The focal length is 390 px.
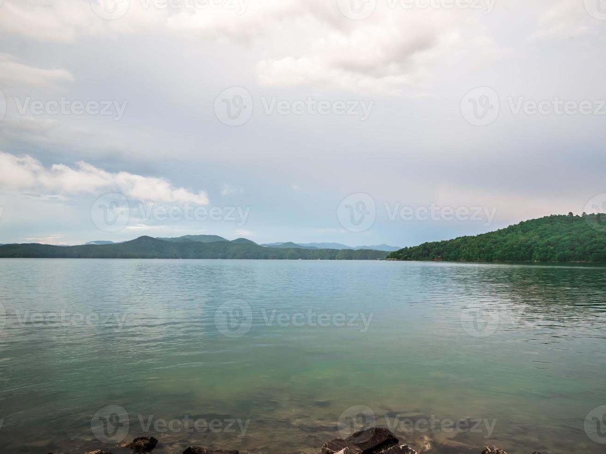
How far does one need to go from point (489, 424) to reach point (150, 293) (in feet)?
166

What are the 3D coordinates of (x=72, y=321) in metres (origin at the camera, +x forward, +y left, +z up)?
(33.00, 18.38, -7.62)

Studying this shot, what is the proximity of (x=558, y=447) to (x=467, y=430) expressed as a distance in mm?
2465

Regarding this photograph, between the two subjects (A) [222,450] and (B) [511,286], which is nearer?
(A) [222,450]

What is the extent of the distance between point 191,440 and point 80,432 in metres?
3.52

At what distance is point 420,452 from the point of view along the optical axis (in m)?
10.4

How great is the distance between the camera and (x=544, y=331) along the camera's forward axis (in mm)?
27270

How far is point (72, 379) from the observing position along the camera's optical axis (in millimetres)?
17785

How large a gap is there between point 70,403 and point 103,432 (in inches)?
135

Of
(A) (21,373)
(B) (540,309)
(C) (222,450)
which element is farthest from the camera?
(B) (540,309)

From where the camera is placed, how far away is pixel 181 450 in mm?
11020

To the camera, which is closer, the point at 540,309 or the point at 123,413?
the point at 123,413

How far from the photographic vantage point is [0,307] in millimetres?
40788

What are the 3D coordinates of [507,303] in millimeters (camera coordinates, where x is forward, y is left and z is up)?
(43504, -23359, -8774)

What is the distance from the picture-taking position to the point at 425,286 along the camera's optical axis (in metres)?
68.3

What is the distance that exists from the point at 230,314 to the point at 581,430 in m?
29.7

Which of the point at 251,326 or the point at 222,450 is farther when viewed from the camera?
the point at 251,326

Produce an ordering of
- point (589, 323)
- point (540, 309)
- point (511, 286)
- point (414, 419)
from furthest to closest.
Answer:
point (511, 286)
point (540, 309)
point (589, 323)
point (414, 419)

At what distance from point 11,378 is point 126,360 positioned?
4.63 meters

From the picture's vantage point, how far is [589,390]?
595 inches

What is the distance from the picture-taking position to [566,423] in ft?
40.0

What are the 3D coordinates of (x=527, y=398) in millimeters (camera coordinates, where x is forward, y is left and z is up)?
(14446, -8581, -6564)

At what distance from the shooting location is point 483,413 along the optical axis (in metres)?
13.2
